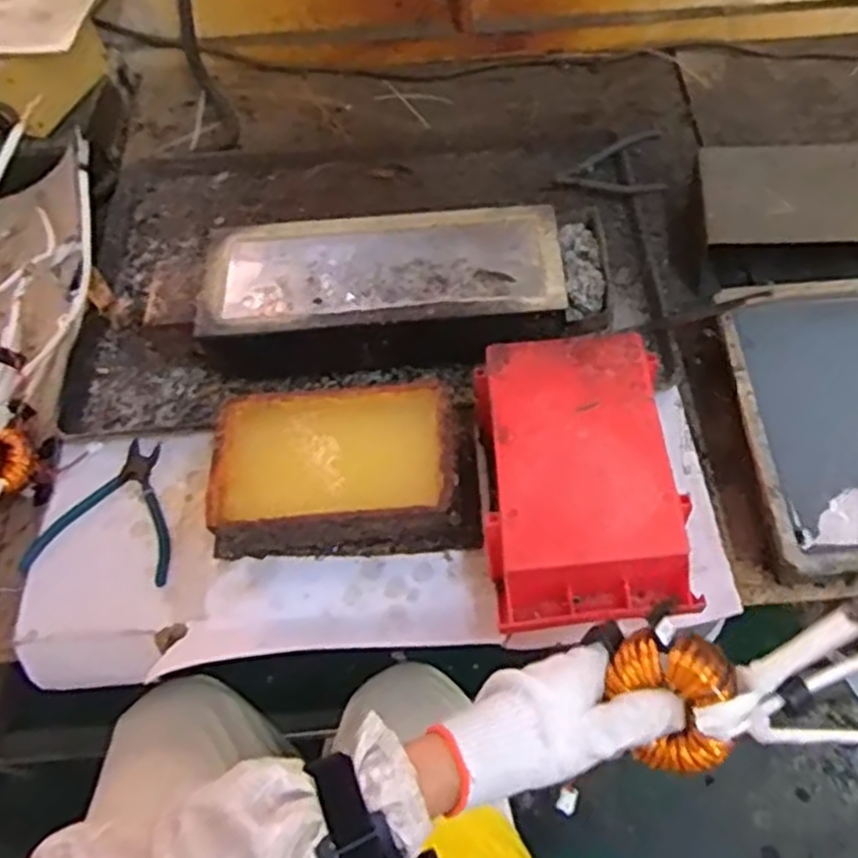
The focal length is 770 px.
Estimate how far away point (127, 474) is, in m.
0.697
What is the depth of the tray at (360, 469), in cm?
68.2
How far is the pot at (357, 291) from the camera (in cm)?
76.9
